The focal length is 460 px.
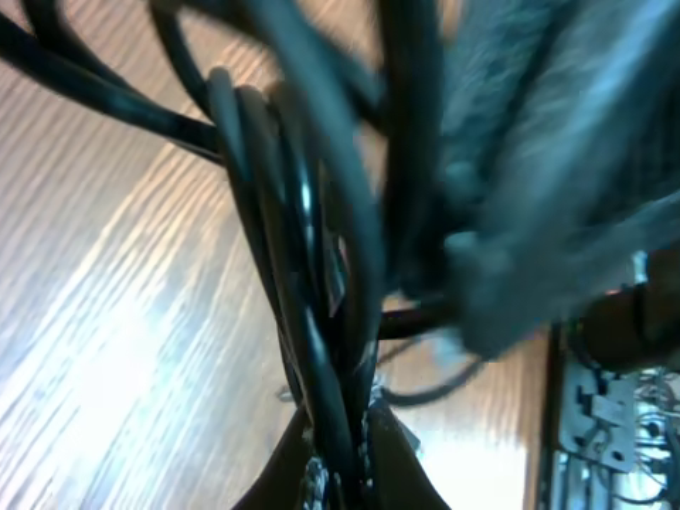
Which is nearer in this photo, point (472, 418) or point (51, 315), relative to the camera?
point (51, 315)

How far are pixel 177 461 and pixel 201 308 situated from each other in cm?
9.9

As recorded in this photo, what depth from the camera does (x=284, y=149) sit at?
2.94 inches

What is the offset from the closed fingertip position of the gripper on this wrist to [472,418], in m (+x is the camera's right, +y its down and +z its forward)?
(0.100, 0.093, 0.257)

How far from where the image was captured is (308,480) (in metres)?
0.063

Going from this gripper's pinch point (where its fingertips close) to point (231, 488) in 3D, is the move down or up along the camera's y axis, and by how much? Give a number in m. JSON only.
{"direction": "down", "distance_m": 0.113}

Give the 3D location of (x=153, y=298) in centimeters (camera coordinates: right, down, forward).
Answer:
(-12.8, 3.0, 32.1)

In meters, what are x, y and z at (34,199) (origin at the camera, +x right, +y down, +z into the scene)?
(-0.213, -0.039, 0.325)

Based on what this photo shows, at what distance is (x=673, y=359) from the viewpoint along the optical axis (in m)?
0.282

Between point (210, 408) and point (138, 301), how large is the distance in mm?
88

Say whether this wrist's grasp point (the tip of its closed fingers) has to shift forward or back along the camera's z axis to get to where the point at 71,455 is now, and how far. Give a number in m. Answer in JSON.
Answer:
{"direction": "forward", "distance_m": 0.179}

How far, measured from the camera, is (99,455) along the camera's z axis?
0.278 metres

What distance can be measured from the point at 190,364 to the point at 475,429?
216 millimetres

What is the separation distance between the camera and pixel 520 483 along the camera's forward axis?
34.2cm

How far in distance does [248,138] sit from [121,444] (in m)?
0.273

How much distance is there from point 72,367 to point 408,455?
0.948 ft

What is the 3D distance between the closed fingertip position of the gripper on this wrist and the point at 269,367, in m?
0.239

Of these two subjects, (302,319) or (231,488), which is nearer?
(302,319)

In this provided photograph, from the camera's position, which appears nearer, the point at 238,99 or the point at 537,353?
the point at 238,99

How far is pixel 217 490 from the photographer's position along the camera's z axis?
287 millimetres

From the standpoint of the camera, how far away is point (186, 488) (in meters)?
0.283

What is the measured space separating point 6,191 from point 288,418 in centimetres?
24.9

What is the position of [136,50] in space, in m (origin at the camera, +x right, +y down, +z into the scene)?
(-0.173, -0.175, 0.396)

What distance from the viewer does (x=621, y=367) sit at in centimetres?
34.1

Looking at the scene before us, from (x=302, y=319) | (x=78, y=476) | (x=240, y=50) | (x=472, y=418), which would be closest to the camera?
(x=302, y=319)

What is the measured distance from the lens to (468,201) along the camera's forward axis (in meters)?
0.052

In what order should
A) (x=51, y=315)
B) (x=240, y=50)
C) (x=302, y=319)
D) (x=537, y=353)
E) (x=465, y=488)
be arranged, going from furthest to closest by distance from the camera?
(x=240, y=50) > (x=537, y=353) > (x=465, y=488) > (x=51, y=315) > (x=302, y=319)
